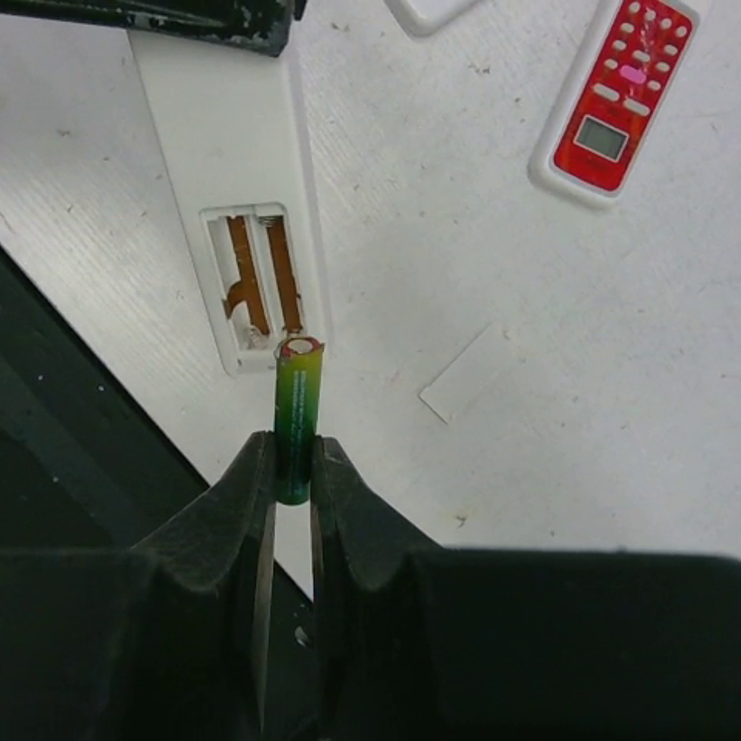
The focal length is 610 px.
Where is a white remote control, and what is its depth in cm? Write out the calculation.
Pixel: (635, 47)
Edges: (571, 67), (658, 108)
Apparent size = sqrt((658 - 571)**2 + (108 - 67)**2) = 96 px
Real size ~ 5.1 cm
Depth = focal length * real size / apparent size = 610 * 5.1 / 96 = 32.4 cm
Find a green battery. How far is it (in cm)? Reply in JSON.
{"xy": [301, 354], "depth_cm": 13.0}
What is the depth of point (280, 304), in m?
0.178
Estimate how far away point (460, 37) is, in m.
0.323
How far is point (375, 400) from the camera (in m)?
0.361
